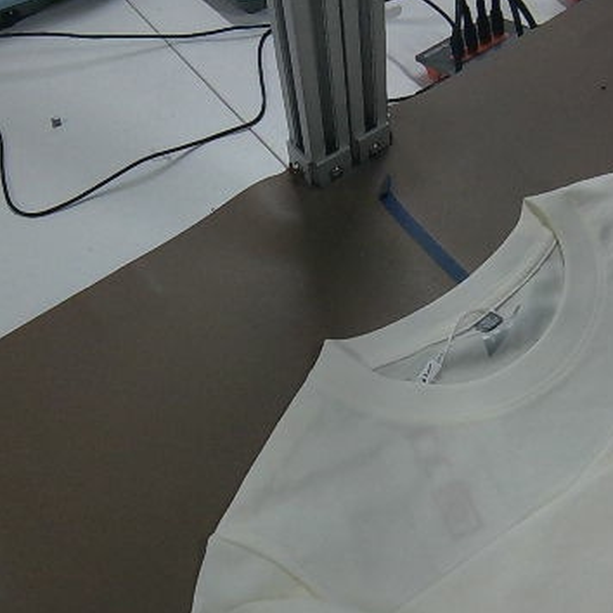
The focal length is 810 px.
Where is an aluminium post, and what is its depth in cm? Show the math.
Pixel: (324, 58)
Endpoints: (277, 62), (385, 57)
Size in the image = sqrt((385 - 277)**2 + (62 - 57)**2) = 108 px
Actual size ~ 6.7 cm
Distance from the camera = focal length * actual size / size in the image = 810 * 6.7 / 108 = 50.2 cm
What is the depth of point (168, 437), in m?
0.461
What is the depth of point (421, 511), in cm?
43.1
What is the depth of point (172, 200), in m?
0.687
